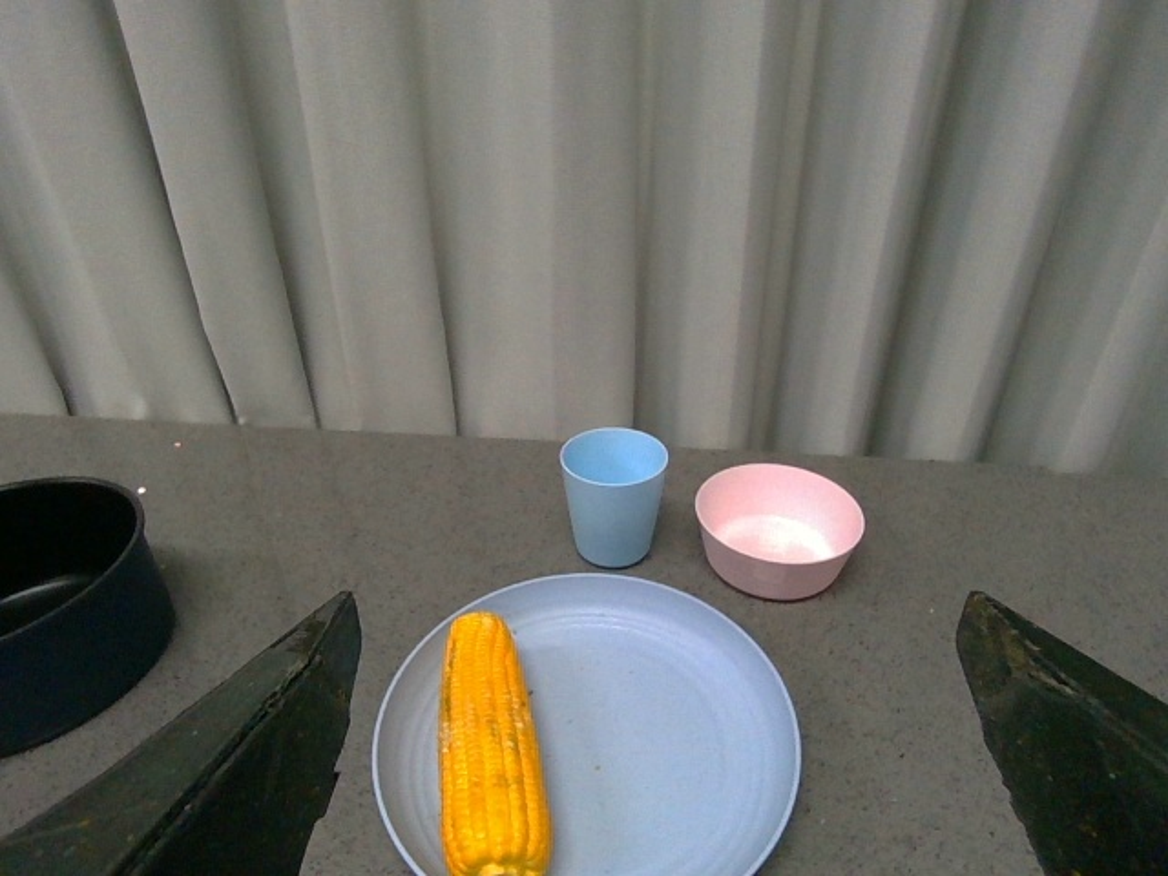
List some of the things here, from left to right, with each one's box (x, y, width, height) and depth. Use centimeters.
1. beige curtain: [0, 0, 1168, 474]; 60.1 cm
2. black pot: [0, 478, 175, 278]; 40.7 cm
3. light blue plate: [372, 573, 429, 303]; 40.9 cm
4. yellow corn cob: [438, 611, 115, 265]; 32.2 cm
5. blue cup: [560, 427, 108, 141]; 56.2 cm
6. pink bowl: [695, 464, 170, 136]; 57.2 cm

